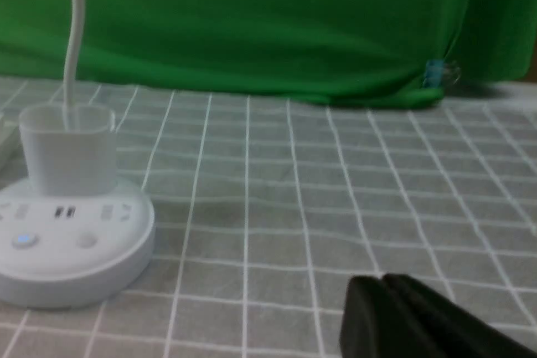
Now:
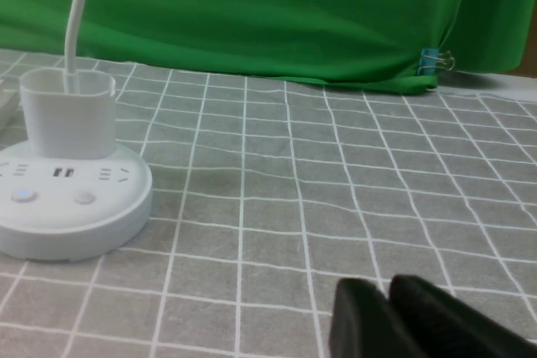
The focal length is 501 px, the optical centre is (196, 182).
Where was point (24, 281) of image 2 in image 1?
[25, 332]
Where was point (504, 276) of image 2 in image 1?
[516, 308]
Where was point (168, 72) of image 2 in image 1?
[170, 96]
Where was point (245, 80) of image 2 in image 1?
[247, 101]
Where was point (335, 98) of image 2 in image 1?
[339, 116]
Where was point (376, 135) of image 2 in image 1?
[381, 155]
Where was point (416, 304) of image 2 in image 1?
on the gripper
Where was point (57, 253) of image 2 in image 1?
[59, 300]
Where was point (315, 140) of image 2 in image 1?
[320, 163]
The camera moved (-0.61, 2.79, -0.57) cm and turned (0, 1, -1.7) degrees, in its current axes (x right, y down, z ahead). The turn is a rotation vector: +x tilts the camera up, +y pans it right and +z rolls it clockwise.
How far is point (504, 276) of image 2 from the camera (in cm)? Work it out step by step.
Same point in image 1: (516, 308)
Lens distortion: small
With the camera's turn undone = (516, 308) rotated by (0, -1, 1.7) degrees = (500, 316)
Disparity in y = 316 - 276 = 40 px
Pixels from centre = 316 - 182 = 134 px
Depth = (focal length * move down - pixels from centre * move ahead) / disparity = (501 * 2.79 - 134 * (-0.57)) / 40 = (1397.79 - (-76.38)) / 40 = 1474.17 / 40 = 36.9 cm
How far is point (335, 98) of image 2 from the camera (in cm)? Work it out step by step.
Same point in image 1: (339, 116)
Lens distortion: small
With the camera's turn undone = (339, 116) rotated by (0, -1, 1.7) degrees = (331, 120)
Disparity in y = 120 - 98 = 22 px
Pixels from centre = 120 - 182 = -62 px
Depth = (focal length * move down - pixels from centre * move ahead) / disparity = (501 * 2.79 - (-62) * (-0.57)) / 22 = (1397.79 - 35.34) / 22 = 1362.45 / 22 = 61.9 cm
